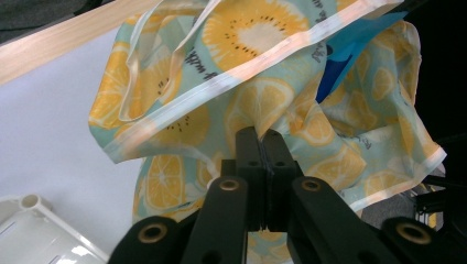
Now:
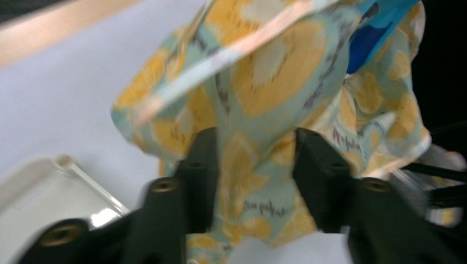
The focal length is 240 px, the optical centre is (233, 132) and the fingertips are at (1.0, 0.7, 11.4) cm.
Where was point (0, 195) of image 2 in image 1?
out of view
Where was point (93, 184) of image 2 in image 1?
[61, 224]
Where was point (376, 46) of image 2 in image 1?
[340, 76]
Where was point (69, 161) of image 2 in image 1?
[36, 202]
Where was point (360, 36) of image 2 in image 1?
[326, 69]
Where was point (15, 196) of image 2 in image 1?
out of view
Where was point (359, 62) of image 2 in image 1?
[327, 91]
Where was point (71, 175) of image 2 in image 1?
[37, 216]
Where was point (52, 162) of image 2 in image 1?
[17, 204]
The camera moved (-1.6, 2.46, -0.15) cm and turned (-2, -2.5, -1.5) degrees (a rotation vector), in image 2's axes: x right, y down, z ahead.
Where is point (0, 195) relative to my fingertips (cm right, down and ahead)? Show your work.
Same point in image 1: out of view, so can't triangulate
Depth ≈ 22.1 cm
Right of the camera ≈ -21.7 cm
Down from the camera ≈ 5.9 cm
From the fingertips = (right, down, depth) − fingertips = (-21.7, 5.9, 22.1) − (1.0, 0.7, 11.4) = (-22.7, 5.2, 10.7) cm
Would the fingertips close on that exact spot? no
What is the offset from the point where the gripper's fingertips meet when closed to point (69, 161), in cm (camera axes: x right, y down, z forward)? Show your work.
Same point in image 1: (36, 202)
Lens distortion: small
Corrected for the turn = (36, 202) rotated by (2, 2.5, 1.5) degrees = (53, 186)
Parallax in y = 186 − 161 = 25 px
Pixels from centre = 186 − 132 = 54 px
Depth = (focal length × move down − pixels from centre × move ahead) ÷ parallax = (240 × 2.46 − 54 × (-0.15)) ÷ 25 = (590.4 − (-8.1)) ÷ 25 = 598.5 ÷ 25 = 23.9 cm
Right of the camera ≈ -16.5 cm
Down from the camera ≈ 2.9 cm
From the fingertips = (right, down, depth) − fingertips = (-16.5, 2.9, 23.9) − (1.0, 0.7, 11.4) = (-17.5, 2.2, 12.5) cm
Would the fingertips close on that exact spot? no
